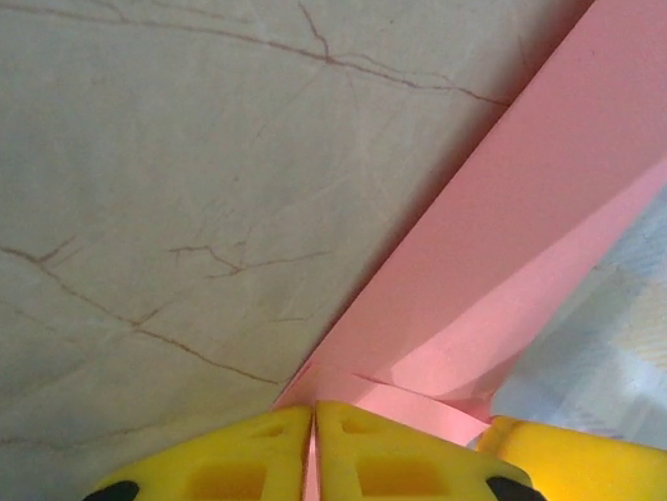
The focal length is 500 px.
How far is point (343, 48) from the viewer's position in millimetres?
62

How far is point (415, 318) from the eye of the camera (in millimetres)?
103

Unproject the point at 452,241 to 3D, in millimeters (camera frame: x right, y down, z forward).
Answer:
(23, -2, 100)

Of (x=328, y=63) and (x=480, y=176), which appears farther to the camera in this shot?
(x=480, y=176)

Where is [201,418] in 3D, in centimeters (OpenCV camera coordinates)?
(-2.0, 2.5, 7.4)

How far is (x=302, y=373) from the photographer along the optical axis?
8.6 cm

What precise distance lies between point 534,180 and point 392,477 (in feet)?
0.234

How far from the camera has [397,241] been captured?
3.49 inches

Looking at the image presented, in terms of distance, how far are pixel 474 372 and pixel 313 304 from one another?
0.076 meters

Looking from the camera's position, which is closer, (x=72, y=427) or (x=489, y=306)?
(x=72, y=427)

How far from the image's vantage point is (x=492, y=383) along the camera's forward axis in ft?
0.502

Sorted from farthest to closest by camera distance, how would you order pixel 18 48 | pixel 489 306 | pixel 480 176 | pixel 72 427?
pixel 489 306 → pixel 480 176 → pixel 72 427 → pixel 18 48

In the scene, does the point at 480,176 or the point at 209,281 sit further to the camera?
the point at 480,176

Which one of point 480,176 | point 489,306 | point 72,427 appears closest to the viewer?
point 72,427

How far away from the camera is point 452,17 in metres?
0.072

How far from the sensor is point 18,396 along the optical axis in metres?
0.053

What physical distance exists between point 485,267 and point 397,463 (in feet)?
0.184

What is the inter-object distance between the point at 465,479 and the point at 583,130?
8.7cm

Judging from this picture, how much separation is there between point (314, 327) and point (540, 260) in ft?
0.257

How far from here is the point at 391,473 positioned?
7.3 centimetres

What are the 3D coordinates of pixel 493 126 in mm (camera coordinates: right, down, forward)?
(29, -23, 94)

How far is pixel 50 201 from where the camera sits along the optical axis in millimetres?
46
